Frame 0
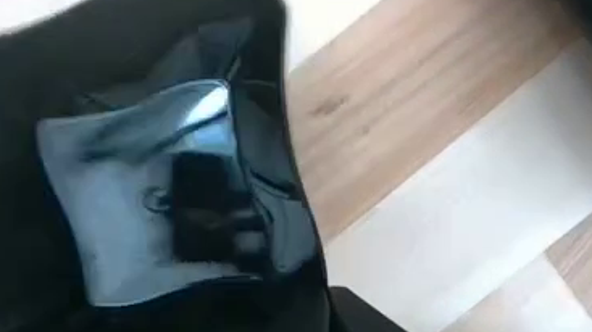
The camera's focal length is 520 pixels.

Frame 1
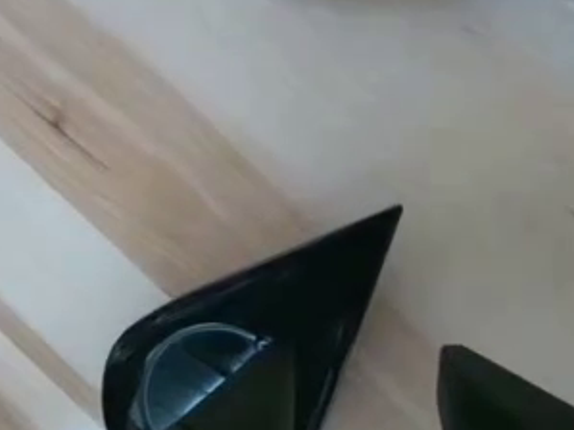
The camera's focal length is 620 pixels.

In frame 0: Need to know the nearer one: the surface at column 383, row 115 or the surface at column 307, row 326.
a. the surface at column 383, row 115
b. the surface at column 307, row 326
b
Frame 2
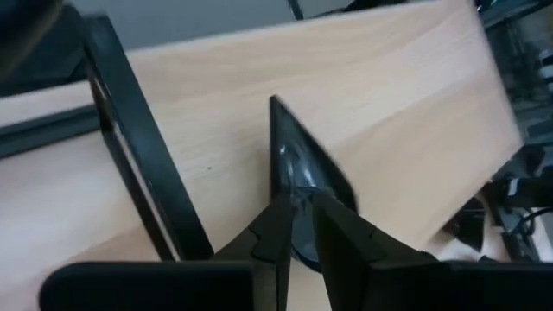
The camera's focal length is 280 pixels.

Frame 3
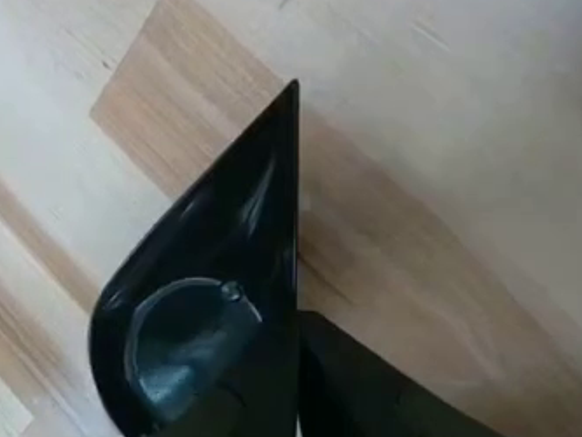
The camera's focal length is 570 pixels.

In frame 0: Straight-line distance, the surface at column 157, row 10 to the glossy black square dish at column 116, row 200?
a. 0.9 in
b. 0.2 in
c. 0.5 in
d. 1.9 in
d
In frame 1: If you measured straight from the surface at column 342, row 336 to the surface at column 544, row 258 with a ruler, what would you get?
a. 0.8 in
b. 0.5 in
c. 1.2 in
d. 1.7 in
d
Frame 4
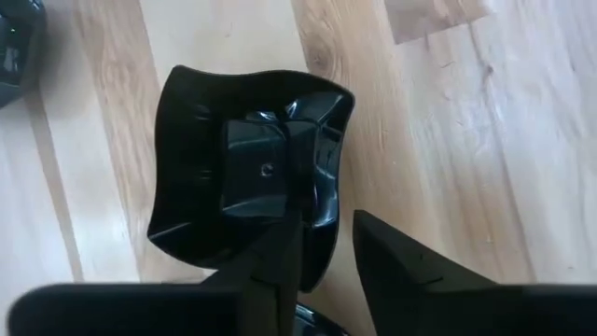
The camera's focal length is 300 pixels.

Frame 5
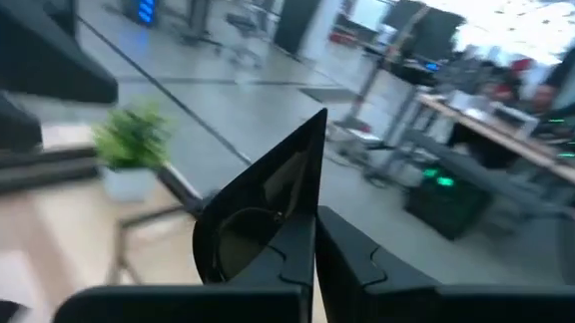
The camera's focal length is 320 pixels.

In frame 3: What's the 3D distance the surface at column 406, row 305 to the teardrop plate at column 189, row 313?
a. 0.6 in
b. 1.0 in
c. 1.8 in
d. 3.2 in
c
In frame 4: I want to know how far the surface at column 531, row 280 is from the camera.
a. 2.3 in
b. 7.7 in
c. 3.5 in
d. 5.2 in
d
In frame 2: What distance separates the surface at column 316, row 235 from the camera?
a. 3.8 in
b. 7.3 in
a
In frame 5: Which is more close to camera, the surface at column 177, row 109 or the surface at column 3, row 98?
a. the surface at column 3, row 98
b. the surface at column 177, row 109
a
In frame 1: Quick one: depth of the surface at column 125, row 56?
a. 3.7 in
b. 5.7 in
b
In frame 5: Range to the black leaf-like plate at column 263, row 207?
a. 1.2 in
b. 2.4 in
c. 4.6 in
c
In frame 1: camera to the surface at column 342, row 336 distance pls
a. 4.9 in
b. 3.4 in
a
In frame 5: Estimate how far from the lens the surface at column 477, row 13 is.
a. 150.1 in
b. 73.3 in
a
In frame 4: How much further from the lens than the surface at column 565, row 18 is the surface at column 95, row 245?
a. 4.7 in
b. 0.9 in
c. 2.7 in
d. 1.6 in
c
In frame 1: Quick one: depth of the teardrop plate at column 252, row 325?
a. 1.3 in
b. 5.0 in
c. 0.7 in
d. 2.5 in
b
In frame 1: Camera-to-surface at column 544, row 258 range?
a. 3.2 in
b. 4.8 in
b
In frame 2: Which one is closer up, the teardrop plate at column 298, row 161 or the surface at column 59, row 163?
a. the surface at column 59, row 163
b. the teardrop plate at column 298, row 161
b
